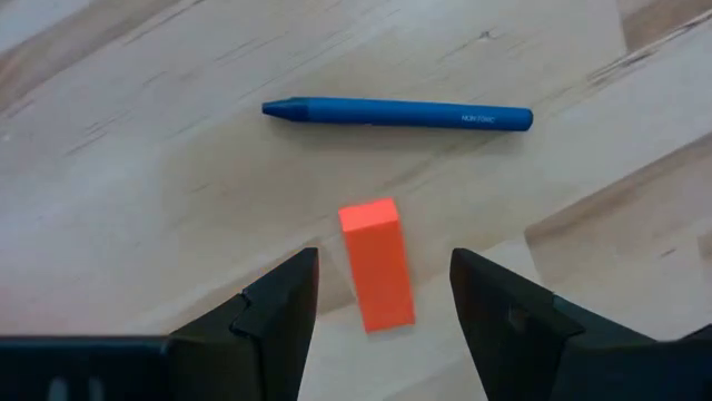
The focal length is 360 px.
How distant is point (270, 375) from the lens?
6.3cm

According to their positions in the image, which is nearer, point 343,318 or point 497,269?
point 497,269

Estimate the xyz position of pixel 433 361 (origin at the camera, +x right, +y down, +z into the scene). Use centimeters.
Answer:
(3.3, 6.9, 15.8)

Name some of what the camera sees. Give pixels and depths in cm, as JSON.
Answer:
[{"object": "orange eraser", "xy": [376, 265], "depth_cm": 13.4}]

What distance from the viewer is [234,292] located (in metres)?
0.135

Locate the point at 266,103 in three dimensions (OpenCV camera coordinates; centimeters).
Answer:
(-3.0, -3.3, 11.7)

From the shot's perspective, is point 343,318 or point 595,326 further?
point 343,318

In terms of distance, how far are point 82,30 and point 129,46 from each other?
0.042ft

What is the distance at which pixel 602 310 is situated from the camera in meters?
0.162

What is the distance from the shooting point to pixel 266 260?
0.437ft

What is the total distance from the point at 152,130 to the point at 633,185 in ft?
0.592

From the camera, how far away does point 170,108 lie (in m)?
0.114

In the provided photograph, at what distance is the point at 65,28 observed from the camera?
0.104m

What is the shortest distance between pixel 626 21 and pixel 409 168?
0.091 m

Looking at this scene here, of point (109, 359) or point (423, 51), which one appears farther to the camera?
point (423, 51)

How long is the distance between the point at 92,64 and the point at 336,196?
0.279ft

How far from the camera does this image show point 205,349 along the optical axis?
0.039m

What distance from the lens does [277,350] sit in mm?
66
